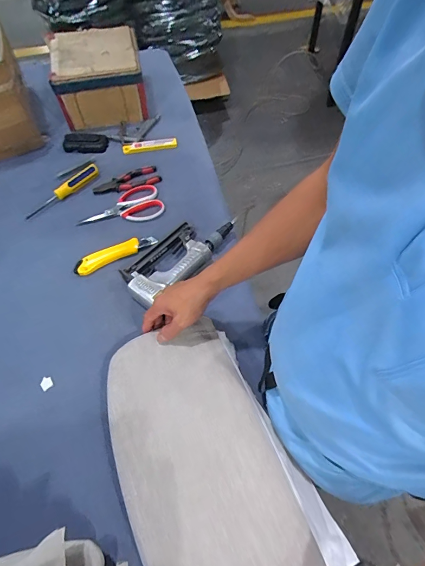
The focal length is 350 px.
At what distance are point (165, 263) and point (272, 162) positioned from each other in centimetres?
149.1

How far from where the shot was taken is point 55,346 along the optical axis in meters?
0.610

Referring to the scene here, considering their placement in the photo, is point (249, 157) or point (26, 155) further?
point (249, 157)

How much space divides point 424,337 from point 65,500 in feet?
1.672

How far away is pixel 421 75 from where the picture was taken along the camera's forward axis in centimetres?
21.4

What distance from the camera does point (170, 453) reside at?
446 mm

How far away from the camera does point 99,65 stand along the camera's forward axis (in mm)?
881

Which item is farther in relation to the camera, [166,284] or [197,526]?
[166,284]

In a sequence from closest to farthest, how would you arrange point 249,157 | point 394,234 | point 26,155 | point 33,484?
point 394,234 < point 33,484 < point 26,155 < point 249,157

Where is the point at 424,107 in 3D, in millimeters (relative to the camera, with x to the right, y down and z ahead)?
(124, -102, 210)

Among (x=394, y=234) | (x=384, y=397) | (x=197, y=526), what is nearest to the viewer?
(x=394, y=234)

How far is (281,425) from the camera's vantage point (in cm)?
48.2

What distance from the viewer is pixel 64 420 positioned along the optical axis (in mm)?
540

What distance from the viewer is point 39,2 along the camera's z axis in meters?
1.677

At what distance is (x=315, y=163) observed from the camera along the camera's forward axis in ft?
6.417

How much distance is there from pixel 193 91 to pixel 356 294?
6.840ft

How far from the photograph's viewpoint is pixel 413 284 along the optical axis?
0.720 ft

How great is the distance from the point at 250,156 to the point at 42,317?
1.683m

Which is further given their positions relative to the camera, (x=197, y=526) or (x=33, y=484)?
(x=33, y=484)

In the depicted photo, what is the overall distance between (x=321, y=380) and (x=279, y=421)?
19.8cm

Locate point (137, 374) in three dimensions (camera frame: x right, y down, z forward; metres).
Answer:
(-0.116, 0.144, 0.530)

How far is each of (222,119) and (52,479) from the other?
208.3 centimetres

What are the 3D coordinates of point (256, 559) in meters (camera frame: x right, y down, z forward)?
(0.052, 0.329, 0.392)
